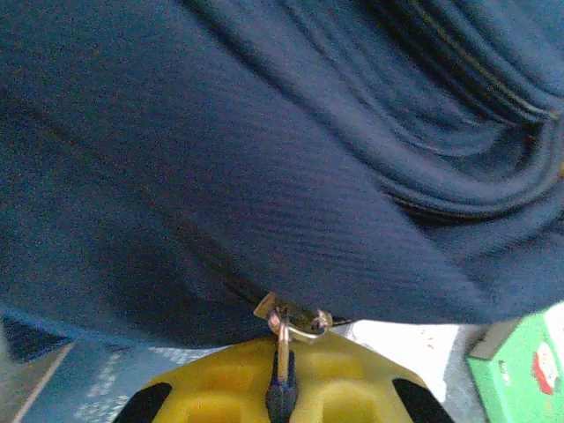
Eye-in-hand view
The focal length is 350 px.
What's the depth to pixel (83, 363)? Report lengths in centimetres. about 12.1 cm
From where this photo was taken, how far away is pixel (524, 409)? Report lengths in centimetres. about 23.9 cm
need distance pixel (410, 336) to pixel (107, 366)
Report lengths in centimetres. about 16.6 cm
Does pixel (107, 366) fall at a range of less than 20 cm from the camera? yes
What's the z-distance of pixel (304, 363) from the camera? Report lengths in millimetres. about 70 mm
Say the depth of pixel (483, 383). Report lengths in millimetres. about 233 mm
